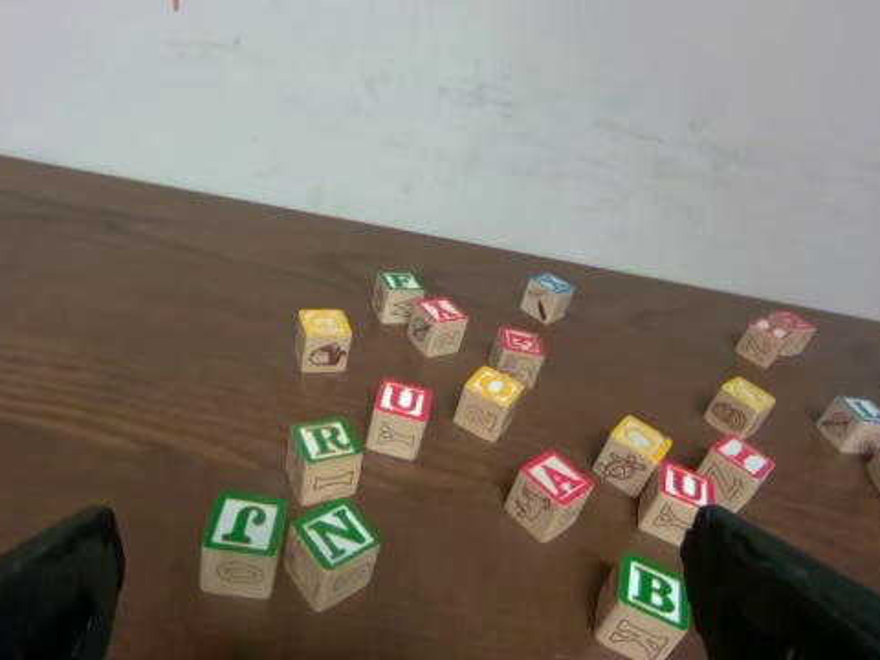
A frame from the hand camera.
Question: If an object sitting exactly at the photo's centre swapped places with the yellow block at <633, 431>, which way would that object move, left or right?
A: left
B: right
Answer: B

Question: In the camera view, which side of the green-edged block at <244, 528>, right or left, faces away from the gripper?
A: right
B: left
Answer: B

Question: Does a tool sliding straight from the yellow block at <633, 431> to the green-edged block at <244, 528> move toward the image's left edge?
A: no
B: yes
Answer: B

